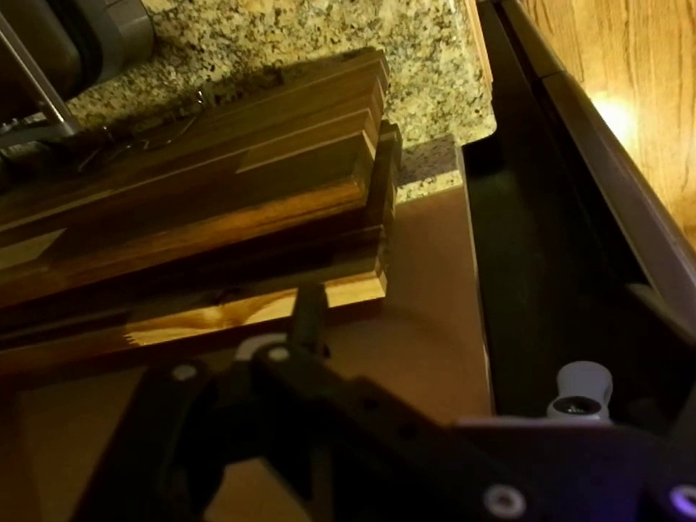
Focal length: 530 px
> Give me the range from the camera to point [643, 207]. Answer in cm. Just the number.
50.0
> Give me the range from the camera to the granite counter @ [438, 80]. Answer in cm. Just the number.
60.3
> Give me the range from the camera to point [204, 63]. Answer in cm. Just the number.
62.1
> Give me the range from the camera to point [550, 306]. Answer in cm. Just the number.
44.2
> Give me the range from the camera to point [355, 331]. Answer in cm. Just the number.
46.8
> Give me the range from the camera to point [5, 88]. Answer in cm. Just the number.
51.4
